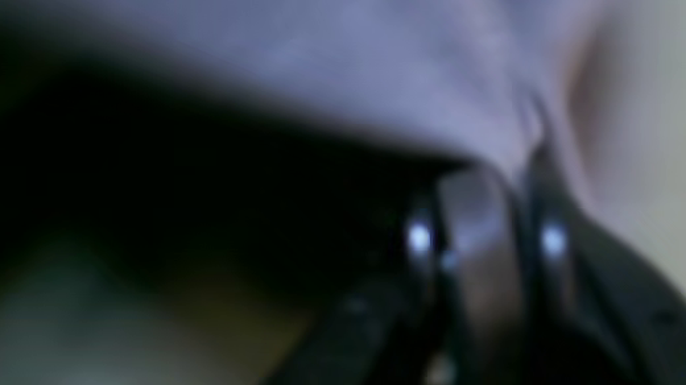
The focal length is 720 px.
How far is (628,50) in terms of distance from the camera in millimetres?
171

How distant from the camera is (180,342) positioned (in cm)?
17.5

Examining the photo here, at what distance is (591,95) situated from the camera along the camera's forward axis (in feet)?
0.559

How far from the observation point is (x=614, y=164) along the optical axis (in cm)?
17.2
